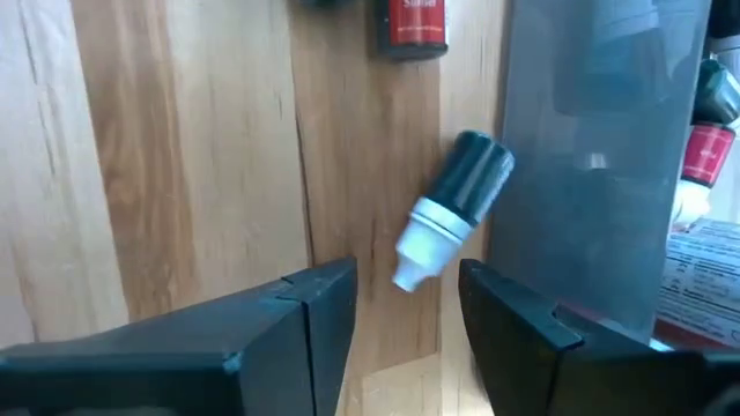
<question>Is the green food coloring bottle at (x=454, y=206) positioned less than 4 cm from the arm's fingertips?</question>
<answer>yes</answer>
